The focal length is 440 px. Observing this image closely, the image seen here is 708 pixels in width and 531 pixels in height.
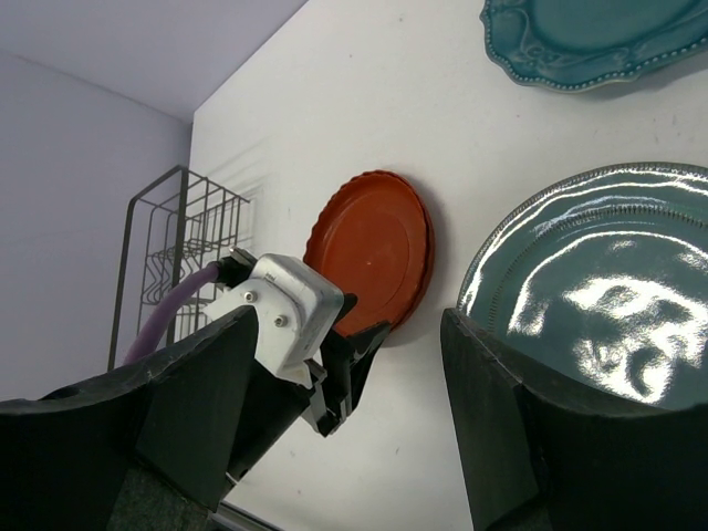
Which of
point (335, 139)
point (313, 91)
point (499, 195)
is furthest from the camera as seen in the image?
point (313, 91)

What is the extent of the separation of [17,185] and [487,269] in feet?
2.59

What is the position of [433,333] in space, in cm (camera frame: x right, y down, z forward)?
(6.0, 6.2, 37.7)

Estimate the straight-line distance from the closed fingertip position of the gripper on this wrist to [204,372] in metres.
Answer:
0.06

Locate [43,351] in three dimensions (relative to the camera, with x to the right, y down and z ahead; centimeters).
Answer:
(-52.6, 14.6, 70.5)

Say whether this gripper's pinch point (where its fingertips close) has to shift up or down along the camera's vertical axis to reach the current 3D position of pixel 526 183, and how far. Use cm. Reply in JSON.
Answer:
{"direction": "up", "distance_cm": 8.0}

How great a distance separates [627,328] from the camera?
0.878 feet

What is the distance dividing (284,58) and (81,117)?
0.44m

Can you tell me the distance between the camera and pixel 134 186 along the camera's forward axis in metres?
0.85

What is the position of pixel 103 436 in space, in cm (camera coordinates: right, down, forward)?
(-3.8, 2.5, 6.3)

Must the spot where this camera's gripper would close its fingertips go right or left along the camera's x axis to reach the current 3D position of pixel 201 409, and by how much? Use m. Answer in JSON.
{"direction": "left", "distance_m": 0.032}

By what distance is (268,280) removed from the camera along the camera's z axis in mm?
196

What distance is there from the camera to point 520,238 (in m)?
0.31

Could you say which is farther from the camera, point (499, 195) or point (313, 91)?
point (313, 91)

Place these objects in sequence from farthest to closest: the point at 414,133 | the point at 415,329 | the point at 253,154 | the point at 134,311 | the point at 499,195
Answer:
the point at 134,311 > the point at 253,154 > the point at 414,133 > the point at 415,329 > the point at 499,195

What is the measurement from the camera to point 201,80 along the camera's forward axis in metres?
0.81

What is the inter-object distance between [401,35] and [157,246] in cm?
63.4

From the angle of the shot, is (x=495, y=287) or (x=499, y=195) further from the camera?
(x=499, y=195)

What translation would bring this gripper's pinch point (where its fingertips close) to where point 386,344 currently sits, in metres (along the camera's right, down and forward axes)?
(0.028, 0.059, 0.265)

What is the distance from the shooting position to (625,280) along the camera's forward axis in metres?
0.27

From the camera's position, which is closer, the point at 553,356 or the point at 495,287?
the point at 553,356

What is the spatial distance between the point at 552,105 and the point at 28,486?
360 mm

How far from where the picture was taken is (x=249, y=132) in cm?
69.7

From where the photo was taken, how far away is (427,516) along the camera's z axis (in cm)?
35.4

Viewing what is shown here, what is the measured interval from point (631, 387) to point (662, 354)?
27 millimetres

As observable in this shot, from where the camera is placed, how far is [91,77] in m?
0.80

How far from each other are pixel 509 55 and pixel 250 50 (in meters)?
0.53
